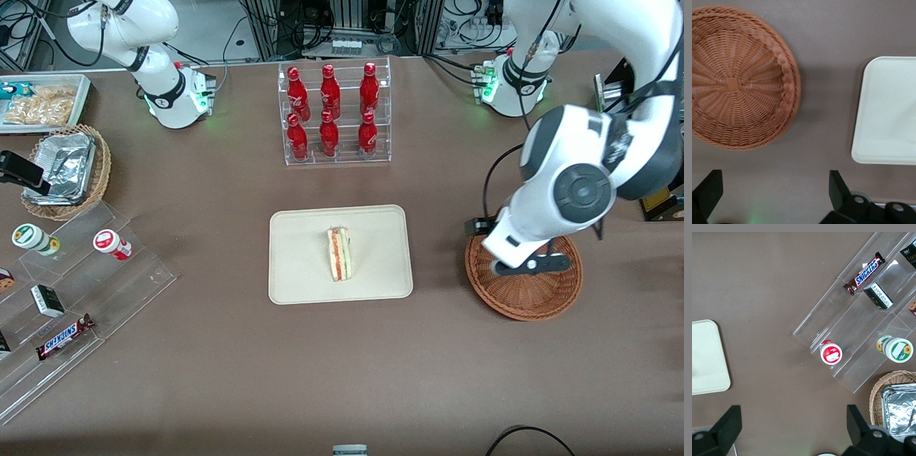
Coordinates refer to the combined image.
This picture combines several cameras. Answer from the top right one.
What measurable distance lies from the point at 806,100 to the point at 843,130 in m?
0.119

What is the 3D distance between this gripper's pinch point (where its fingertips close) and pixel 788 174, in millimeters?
365

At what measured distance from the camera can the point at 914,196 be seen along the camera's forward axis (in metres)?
0.536

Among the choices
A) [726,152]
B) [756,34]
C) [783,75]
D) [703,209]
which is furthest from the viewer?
[726,152]

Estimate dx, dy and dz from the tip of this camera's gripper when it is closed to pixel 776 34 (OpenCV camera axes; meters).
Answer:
(-0.024, -0.189, 0.151)

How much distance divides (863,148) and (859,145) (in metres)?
0.014

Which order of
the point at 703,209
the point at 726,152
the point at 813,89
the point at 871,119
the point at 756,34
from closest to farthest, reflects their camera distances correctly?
the point at 703,209 → the point at 756,34 → the point at 813,89 → the point at 871,119 → the point at 726,152

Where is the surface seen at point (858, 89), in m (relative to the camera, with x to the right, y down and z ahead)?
(0.122, -0.049, 0.414)

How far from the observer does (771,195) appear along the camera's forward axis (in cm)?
53.7

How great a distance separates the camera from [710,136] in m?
0.405

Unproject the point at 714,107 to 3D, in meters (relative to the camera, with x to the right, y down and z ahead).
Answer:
(-0.211, -0.010, 0.412)

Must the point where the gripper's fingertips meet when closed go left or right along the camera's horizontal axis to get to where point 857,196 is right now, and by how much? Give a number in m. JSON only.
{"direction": "right", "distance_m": 0.055}

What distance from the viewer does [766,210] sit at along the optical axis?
56.2cm

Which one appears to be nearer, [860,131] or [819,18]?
[819,18]

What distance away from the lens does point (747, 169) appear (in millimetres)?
499

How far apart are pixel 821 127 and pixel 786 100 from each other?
120mm

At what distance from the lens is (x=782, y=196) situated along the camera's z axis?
0.538 metres

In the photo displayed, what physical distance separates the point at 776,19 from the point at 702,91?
22.5 cm

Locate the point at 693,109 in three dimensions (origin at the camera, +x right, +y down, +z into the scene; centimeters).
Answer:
(-25.8, -0.6, 40.3)

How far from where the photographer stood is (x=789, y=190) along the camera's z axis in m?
0.528

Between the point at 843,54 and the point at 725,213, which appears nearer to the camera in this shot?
the point at 843,54

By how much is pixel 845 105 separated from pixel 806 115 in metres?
0.093

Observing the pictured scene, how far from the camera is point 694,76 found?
0.384 metres

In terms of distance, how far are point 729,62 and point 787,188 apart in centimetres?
37.9

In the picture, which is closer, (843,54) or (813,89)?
(843,54)

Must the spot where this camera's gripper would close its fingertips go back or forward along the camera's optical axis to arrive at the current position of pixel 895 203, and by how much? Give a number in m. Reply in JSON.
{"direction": "back", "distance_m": 0.061}

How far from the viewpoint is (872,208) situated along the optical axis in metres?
0.103
